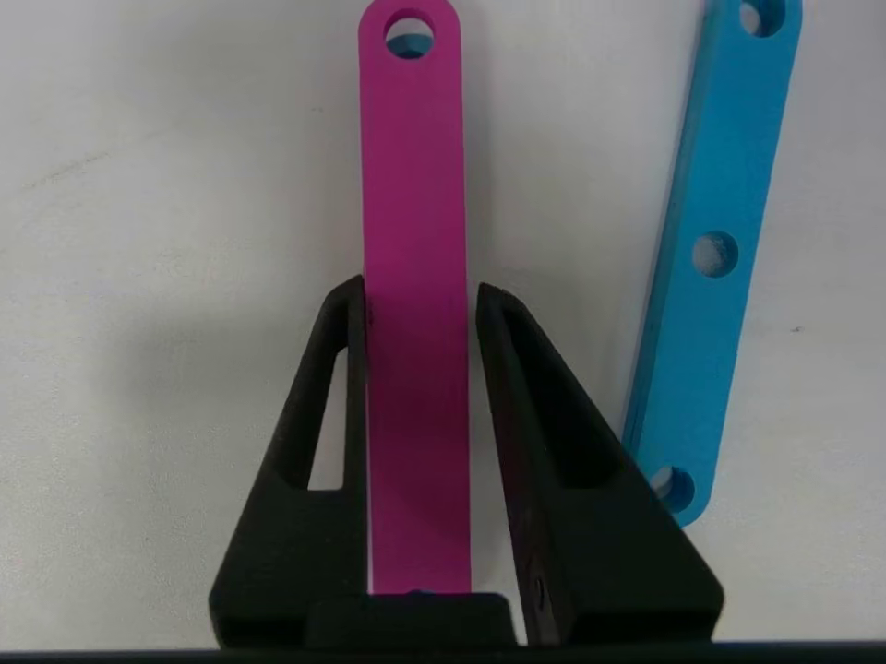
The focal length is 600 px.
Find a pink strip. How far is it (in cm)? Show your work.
Location: (410, 88)
Edges: (367, 297), (466, 295)
Size in the image = √((466 - 367)² + (297 - 295)²) = 99 px
Physical size ≈ 1.9 cm
Distance from the camera = focal length · physical size / size in the image = 600 · 1.9 / 99 = 11.5 cm
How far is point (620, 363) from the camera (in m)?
0.129
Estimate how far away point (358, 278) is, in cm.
11.8
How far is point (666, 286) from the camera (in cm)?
12.3
